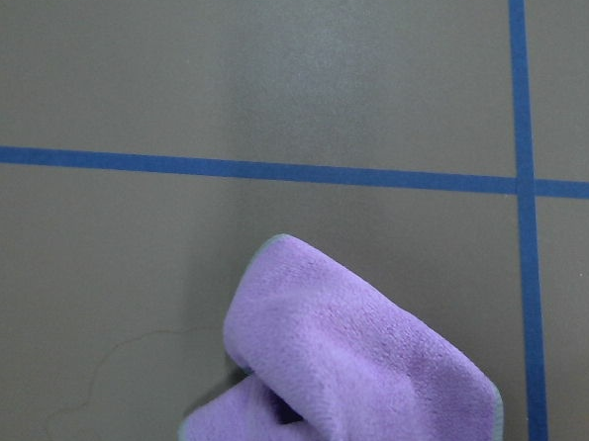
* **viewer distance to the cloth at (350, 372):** 19cm
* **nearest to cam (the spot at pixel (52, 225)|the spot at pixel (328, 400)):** the spot at pixel (328, 400)
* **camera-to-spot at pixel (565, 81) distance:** 27cm
